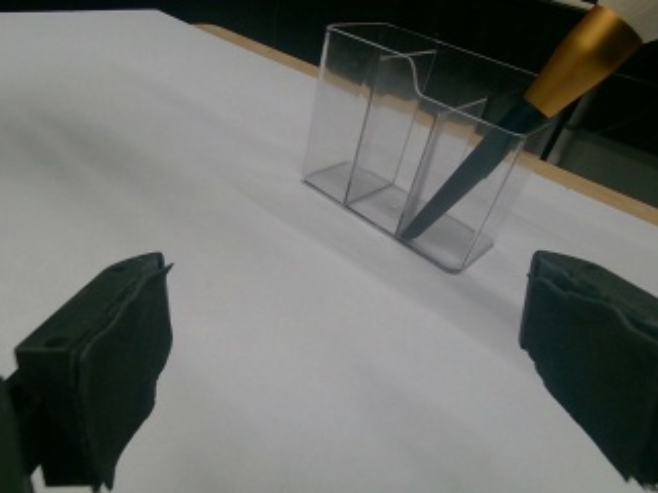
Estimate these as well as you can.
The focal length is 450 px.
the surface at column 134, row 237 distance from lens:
23.2 cm
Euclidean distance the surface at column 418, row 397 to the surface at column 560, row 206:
24.9 cm
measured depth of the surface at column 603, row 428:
7.5 cm
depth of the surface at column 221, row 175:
30.1 cm
